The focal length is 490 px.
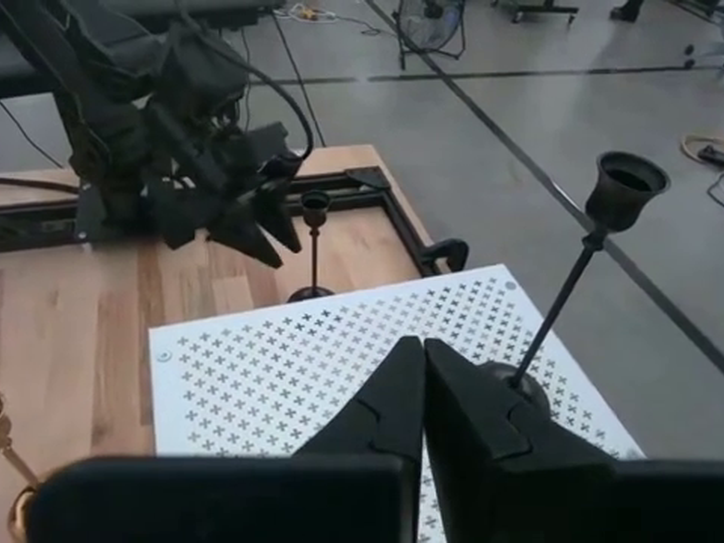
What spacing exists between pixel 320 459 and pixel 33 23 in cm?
60.0

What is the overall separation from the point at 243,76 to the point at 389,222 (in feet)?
1.174

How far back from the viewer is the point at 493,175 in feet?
8.084

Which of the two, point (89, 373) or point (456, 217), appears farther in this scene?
point (456, 217)

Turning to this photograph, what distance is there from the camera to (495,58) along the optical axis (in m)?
3.585

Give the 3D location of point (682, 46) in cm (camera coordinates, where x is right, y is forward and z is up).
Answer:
(281.5, 421.0, 198.0)

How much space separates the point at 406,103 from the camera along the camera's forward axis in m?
2.944

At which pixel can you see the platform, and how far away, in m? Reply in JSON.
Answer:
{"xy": [287, 362], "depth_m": 0.370}

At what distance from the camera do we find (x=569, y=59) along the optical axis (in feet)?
12.235

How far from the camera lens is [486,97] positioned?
311.2 cm

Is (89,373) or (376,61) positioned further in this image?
(376,61)

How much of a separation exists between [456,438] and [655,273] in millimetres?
2308

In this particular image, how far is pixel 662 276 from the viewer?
2.019 m

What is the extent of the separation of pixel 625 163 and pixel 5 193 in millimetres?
792

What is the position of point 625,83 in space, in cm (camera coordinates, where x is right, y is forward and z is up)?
(190.2, 348.2, 135.6)

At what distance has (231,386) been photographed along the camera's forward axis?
35.1cm

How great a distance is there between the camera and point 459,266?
69.2 centimetres

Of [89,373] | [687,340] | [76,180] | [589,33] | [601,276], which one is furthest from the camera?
[589,33]
